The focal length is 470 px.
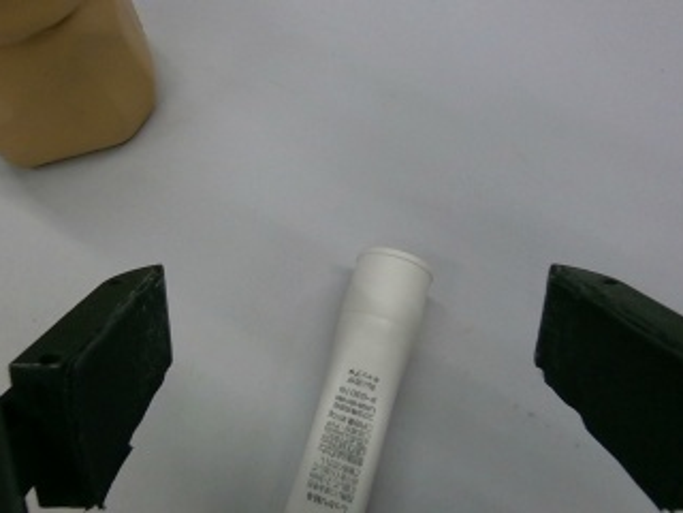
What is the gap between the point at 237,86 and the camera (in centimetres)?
19.3

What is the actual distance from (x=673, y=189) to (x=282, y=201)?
14.9 cm

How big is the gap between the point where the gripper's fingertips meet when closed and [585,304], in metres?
0.051

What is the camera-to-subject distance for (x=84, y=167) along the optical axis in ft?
0.569

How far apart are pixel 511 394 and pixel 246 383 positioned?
0.274ft

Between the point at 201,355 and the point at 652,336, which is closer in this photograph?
the point at 652,336

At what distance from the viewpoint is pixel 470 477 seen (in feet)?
0.457

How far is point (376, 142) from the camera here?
185 mm

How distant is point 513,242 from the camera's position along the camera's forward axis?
17.1 cm

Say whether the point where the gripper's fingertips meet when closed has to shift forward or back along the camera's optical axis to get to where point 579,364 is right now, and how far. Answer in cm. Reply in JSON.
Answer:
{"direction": "back", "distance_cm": 2.8}

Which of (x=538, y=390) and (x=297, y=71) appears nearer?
(x=538, y=390)

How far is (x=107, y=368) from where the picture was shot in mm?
71

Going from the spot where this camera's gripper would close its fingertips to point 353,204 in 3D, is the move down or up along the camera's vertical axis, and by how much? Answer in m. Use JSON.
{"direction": "up", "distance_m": 0.026}

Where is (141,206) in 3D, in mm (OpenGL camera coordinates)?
(-75, 19, -168)

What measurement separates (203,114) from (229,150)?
0.071ft

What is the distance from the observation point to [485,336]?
157mm

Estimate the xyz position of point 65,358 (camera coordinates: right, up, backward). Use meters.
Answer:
(-0.039, -0.014, -0.062)

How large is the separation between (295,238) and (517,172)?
0.090 metres

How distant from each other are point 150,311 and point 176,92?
133 mm

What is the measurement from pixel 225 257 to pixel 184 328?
28 millimetres

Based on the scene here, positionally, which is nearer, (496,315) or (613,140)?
(496,315)

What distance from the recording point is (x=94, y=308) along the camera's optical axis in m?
0.076

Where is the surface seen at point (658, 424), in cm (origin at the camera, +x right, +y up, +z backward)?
(4.6, -2.4, -7.0)

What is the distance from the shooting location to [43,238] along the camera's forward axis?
16.1 centimetres

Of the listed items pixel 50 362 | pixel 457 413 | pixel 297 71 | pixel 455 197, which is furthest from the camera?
pixel 297 71

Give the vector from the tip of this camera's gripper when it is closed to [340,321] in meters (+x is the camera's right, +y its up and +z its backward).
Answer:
(-0.002, -0.013, -0.025)

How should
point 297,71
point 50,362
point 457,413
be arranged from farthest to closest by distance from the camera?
1. point 297,71
2. point 457,413
3. point 50,362
